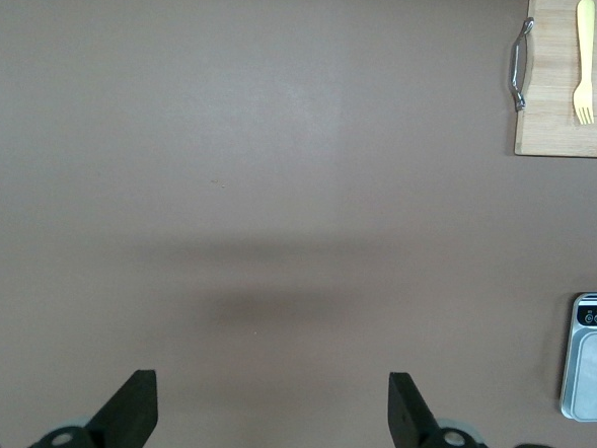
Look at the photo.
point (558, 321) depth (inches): 23.4
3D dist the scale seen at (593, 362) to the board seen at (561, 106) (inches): 14.7
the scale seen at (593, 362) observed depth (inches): 22.5
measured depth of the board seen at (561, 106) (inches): 20.9
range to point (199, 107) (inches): 20.2
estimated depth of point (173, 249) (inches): 21.2
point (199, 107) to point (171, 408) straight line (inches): 17.2
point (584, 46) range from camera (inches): 20.5
